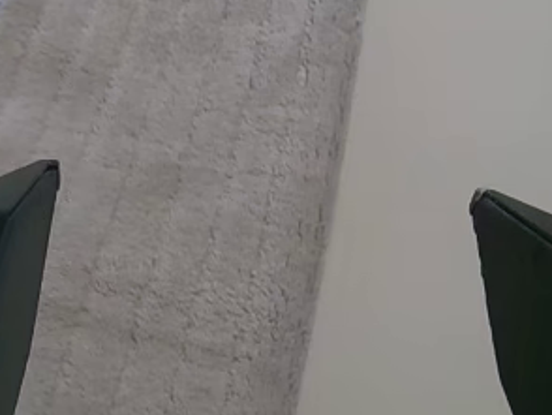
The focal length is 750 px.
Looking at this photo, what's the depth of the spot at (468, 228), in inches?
8.4 in.

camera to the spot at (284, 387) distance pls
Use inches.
7.1 in.

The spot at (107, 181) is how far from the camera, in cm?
19.1 cm.

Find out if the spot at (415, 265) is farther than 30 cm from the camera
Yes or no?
No.

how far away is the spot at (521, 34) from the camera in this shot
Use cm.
23.9 cm.

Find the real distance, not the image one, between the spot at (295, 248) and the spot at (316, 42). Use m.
0.066 m.

